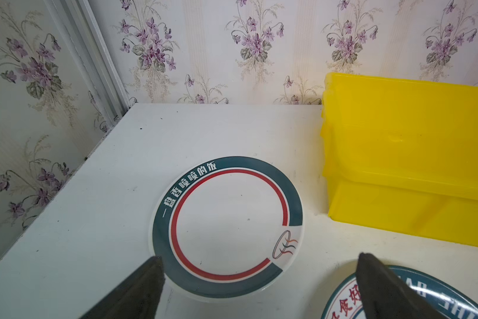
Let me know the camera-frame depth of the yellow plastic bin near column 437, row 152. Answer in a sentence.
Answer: The yellow plastic bin near column 437, row 152 is at a depth of 35.3 cm.
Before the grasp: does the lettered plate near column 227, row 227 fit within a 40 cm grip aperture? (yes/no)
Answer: yes
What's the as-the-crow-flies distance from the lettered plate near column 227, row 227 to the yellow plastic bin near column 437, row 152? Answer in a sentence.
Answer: The straight-line distance between the lettered plate near column 227, row 227 and the yellow plastic bin near column 437, row 152 is 38.1 cm.
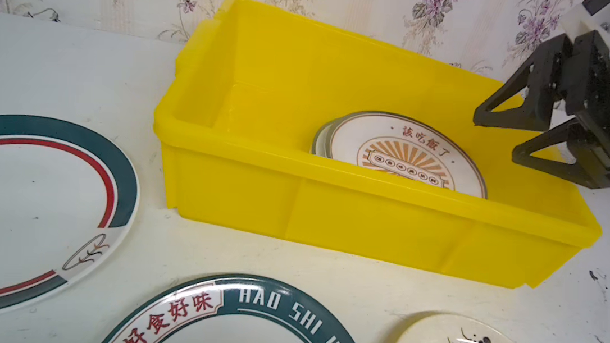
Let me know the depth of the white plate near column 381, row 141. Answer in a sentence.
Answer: The white plate near column 381, row 141 is at a depth of 44.2 cm.
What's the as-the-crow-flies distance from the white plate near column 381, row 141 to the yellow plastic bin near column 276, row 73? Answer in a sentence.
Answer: The straight-line distance between the white plate near column 381, row 141 and the yellow plastic bin near column 276, row 73 is 15.2 cm.
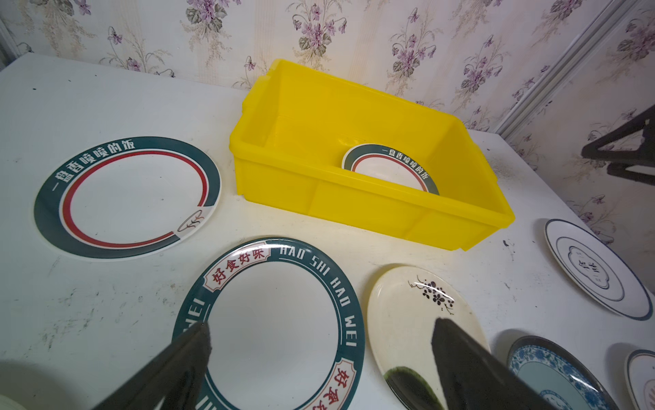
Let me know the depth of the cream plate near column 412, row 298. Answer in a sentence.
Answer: The cream plate near column 412, row 298 is at a depth of 29.7 cm.
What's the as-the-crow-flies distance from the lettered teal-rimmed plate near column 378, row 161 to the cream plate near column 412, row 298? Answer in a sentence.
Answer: The straight-line distance between the lettered teal-rimmed plate near column 378, row 161 and the cream plate near column 412, row 298 is 22.3 cm.
